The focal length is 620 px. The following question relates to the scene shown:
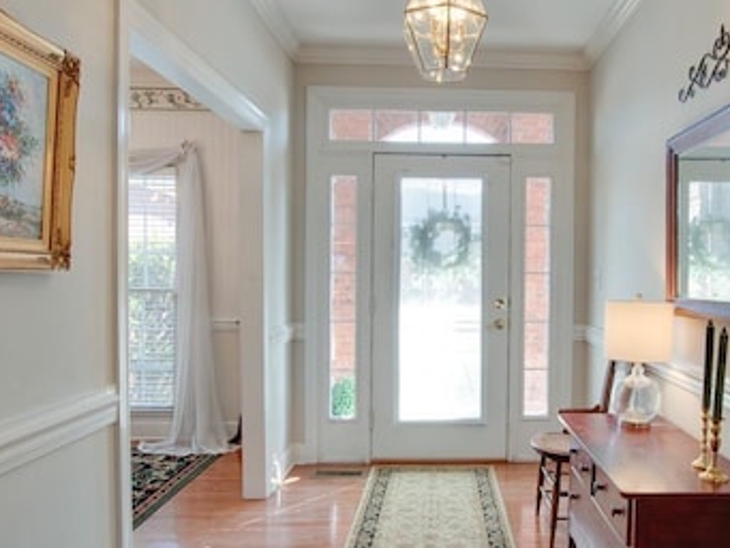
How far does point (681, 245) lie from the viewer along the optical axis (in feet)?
7.80

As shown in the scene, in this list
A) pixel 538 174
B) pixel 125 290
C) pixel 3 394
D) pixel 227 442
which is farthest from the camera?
pixel 227 442

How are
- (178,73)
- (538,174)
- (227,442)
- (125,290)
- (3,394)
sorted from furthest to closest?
(227,442) → (538,174) → (178,73) → (125,290) → (3,394)

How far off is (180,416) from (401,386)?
5.76ft

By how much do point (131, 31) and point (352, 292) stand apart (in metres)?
2.41

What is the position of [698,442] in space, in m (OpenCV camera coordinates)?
(1.28, 0.65, 2.19)

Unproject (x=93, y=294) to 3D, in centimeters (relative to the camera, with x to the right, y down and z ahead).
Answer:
(-79, 6, 202)

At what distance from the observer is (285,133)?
422 centimetres

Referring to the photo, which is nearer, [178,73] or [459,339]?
[178,73]

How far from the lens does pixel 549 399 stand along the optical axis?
4179 mm

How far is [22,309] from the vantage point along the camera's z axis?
1710 millimetres

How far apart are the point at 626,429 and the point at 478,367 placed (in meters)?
1.83

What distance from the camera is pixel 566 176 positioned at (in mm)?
4143

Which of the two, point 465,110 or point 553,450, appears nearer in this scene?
point 553,450

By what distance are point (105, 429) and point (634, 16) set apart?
3084 millimetres

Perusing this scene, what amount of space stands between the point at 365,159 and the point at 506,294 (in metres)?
1.33

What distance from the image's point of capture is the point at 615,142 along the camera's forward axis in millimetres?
3467

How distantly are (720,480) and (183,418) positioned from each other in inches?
159

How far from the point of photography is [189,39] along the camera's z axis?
2.71 m

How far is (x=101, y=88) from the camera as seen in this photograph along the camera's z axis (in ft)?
6.80

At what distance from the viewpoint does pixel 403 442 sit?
432cm

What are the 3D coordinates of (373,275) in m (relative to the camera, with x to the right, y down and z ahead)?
(0.09, 0.01, 4.29)

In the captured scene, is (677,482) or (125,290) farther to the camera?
(125,290)
